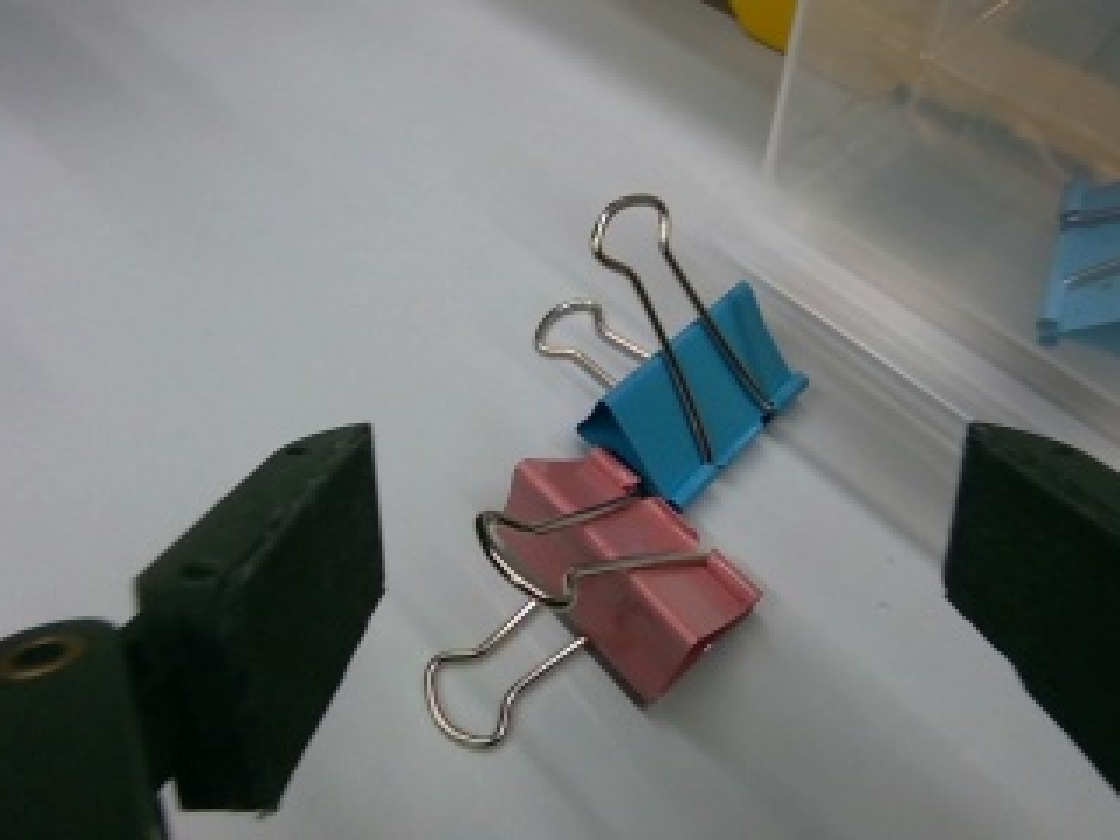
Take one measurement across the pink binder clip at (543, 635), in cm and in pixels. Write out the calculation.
Physical span ≈ 5.3 cm
Edge pixels: (450, 737), (664, 505)
Apparent span = √((664 − 450)² + (737 − 505)²) = 316 px
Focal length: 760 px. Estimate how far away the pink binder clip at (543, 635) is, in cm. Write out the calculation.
Depth = focal length × physical span ÷ apparent span = 760 × 5.3 ÷ 316 = 12.7 cm
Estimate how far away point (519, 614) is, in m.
0.14
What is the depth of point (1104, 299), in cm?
13.2
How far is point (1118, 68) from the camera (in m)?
0.18
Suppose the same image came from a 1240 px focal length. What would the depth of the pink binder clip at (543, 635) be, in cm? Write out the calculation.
Depth = focal length × physical span ÷ apparent span = 1240 × 5.3 ÷ 316 = 20.8 cm
